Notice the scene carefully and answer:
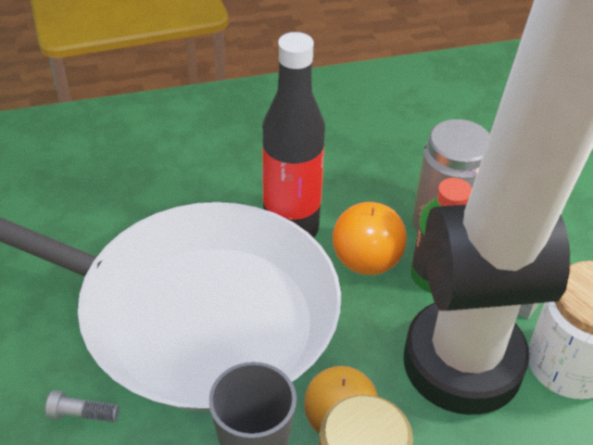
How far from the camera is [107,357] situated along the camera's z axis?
29.63 inches

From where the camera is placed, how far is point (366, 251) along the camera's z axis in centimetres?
81.4

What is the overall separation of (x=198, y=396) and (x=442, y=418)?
21.6cm

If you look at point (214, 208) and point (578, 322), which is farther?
point (214, 208)

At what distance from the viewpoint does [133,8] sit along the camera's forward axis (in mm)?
2007

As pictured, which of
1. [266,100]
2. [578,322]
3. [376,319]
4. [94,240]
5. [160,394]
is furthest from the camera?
[266,100]

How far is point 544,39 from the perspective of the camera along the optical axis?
472 millimetres

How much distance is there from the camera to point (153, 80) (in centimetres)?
257.2

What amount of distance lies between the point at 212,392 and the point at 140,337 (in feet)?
0.61

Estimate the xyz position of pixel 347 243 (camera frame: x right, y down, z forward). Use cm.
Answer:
(5.0, 2.0, 82.1)

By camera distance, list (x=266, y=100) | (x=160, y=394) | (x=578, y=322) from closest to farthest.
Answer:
(x=578, y=322) < (x=160, y=394) < (x=266, y=100)

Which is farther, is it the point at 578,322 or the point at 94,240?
the point at 94,240

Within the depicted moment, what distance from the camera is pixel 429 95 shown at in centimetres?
106.8

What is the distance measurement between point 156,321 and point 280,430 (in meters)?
0.24

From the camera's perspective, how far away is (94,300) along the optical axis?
789mm

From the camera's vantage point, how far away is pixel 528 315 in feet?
2.69

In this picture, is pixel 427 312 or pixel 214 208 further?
pixel 214 208

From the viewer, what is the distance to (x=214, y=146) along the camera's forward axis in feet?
3.25

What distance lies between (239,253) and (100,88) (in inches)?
70.97

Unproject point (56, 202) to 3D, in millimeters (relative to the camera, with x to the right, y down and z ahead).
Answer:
(-262, -22, 922)

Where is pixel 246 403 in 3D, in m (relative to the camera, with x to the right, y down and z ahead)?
(-0.041, 0.145, 0.679)

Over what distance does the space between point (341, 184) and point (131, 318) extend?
285 mm

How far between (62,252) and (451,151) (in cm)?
38.3
